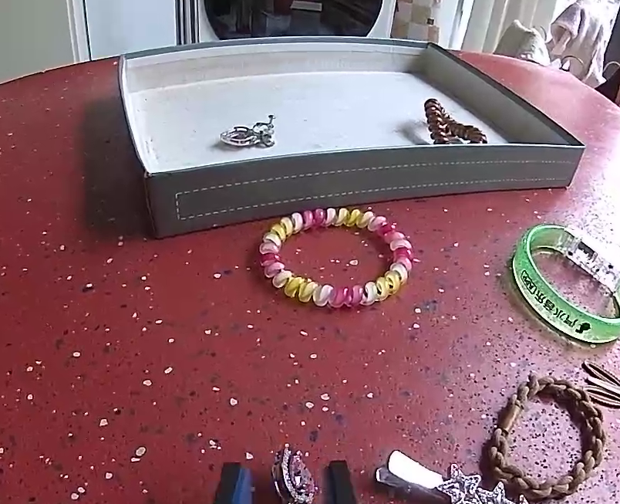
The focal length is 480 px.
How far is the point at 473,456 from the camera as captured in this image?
0.15 metres

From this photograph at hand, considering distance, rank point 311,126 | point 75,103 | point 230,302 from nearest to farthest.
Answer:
point 230,302
point 311,126
point 75,103

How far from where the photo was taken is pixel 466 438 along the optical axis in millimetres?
159

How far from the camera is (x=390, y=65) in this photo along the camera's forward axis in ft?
1.46

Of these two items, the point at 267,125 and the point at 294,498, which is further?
the point at 267,125

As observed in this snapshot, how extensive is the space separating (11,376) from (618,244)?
0.36 metres

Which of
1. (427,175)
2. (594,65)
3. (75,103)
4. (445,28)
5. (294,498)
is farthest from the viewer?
(445,28)

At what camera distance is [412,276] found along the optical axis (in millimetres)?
222

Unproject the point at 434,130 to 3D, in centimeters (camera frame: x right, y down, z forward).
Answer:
(8.5, -8.6, 31.5)

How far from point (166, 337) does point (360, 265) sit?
95mm

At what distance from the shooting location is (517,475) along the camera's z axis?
0.460 feet

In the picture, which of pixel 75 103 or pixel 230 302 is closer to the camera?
pixel 230 302

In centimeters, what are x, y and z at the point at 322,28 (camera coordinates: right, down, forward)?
(4.2, -66.0, 128.4)

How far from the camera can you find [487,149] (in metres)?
0.27

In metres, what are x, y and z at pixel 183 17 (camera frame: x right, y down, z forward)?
(-0.278, -0.558, 0.985)

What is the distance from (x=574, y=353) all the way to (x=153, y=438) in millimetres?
188

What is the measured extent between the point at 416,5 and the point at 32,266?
1485 mm

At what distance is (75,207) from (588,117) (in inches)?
20.72

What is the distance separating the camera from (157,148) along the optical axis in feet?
0.96

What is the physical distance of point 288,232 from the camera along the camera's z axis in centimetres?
22.6

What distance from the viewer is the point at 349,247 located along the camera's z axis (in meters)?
0.23

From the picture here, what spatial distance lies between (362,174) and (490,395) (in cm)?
12.8

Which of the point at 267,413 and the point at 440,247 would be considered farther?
the point at 440,247
